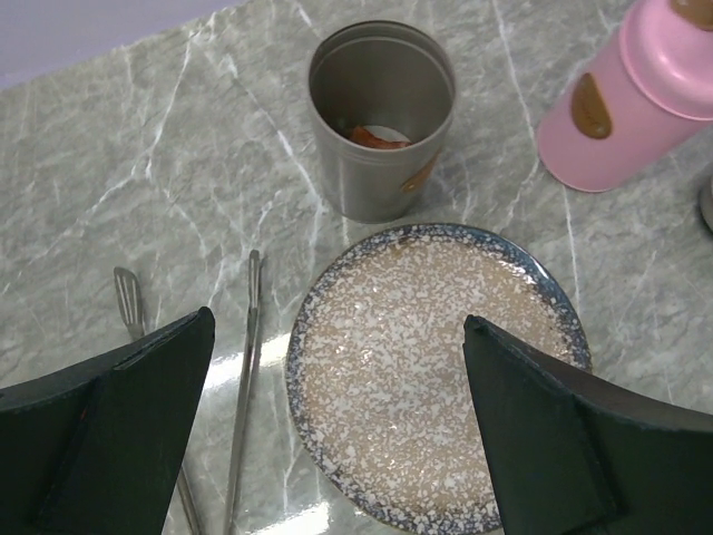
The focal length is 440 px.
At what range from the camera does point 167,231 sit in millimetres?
435

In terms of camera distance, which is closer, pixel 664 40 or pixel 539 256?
pixel 664 40

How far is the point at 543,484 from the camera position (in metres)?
0.087

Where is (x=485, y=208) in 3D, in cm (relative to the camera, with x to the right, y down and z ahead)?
(13.1, -6.2, 44.0)

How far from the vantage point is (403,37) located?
0.315 metres

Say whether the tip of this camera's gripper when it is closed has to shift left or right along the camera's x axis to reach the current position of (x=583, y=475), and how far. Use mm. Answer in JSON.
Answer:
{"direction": "right", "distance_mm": 44}

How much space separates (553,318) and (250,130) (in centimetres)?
35.5

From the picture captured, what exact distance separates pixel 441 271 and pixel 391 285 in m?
0.050

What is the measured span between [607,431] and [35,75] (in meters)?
0.603

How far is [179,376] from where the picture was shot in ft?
0.397

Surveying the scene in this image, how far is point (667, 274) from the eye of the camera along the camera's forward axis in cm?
42.7

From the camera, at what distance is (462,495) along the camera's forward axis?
37.7 centimetres

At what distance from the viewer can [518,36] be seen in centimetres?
48.0

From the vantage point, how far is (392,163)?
302 millimetres

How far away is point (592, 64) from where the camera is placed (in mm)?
346

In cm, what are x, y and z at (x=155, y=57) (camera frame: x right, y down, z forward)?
(-21.9, -23.3, 47.4)

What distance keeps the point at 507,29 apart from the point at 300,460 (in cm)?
50.0

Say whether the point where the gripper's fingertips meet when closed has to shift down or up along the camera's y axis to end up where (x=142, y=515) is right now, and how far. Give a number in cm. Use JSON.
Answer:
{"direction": "down", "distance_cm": 4.0}

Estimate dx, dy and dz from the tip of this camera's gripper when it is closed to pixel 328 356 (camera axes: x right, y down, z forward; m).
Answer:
(-0.019, 0.061, 0.252)

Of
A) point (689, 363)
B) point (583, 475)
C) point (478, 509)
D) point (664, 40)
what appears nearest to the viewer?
point (583, 475)

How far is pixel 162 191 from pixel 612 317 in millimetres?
464

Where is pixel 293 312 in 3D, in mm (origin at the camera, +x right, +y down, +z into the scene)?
(-59, 41, 419)

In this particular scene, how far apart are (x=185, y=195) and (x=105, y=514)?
0.396m

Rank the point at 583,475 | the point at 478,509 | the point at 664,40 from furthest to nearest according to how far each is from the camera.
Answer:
the point at 478,509, the point at 664,40, the point at 583,475

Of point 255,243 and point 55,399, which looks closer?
point 55,399

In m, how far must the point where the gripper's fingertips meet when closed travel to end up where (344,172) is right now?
0.205
